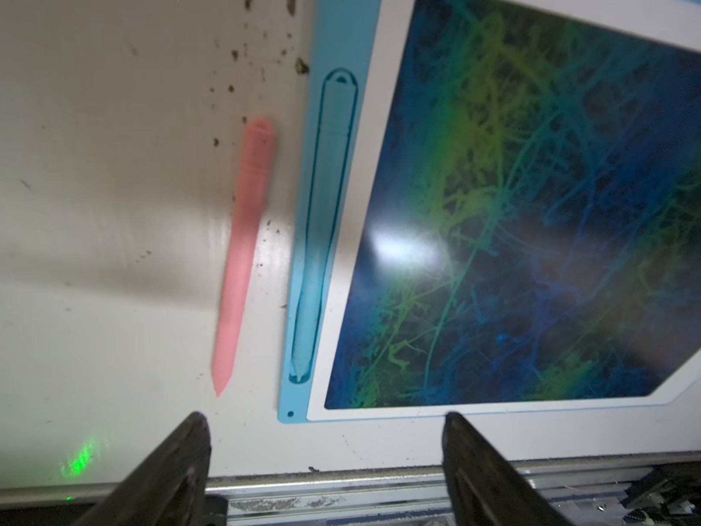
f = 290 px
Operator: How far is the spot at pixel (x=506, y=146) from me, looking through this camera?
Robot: The spot at pixel (x=506, y=146) sits about 0.101 meters away.
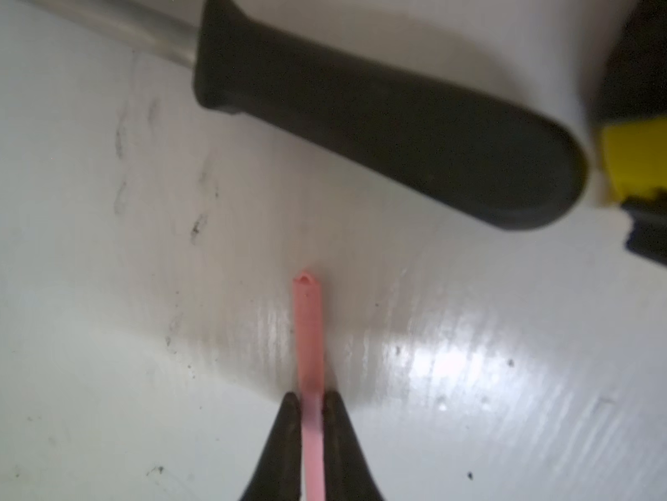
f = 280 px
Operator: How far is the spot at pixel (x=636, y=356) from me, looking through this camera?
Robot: The spot at pixel (x=636, y=356) sits about 0.080 meters away.
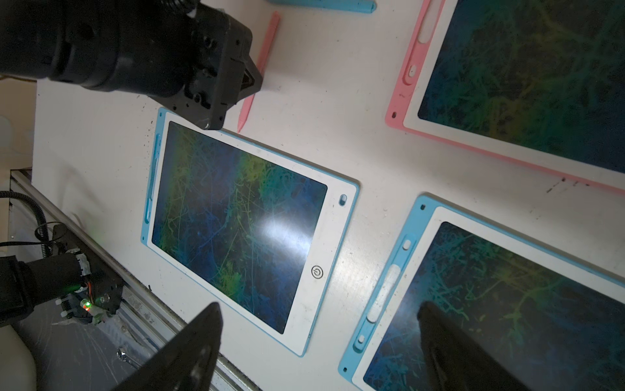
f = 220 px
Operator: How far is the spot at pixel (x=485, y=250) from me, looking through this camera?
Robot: The spot at pixel (x=485, y=250) sits about 0.171 meters away.
